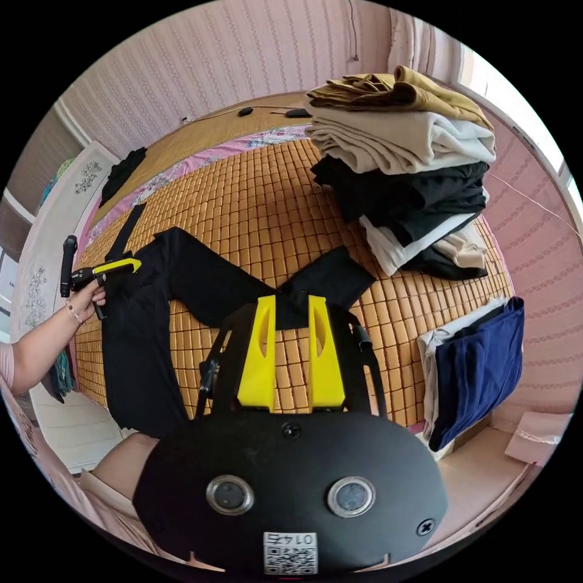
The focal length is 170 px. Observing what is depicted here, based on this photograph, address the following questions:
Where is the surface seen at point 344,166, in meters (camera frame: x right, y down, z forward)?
(0.078, -0.201, 0.212)

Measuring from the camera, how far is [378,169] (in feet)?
0.55

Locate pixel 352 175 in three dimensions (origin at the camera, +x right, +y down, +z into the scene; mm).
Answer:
(86, -176, 202)

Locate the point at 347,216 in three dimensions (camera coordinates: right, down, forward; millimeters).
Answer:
(82, -124, 238)

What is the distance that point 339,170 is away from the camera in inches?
8.72

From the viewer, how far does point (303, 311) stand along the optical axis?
0.27 metres

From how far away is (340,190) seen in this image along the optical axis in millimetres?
233

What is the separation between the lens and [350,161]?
0.598ft

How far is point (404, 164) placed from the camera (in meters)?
0.13

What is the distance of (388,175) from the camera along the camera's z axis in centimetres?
16.2

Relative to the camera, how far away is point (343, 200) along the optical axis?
0.23 meters

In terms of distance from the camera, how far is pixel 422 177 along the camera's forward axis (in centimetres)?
14.3
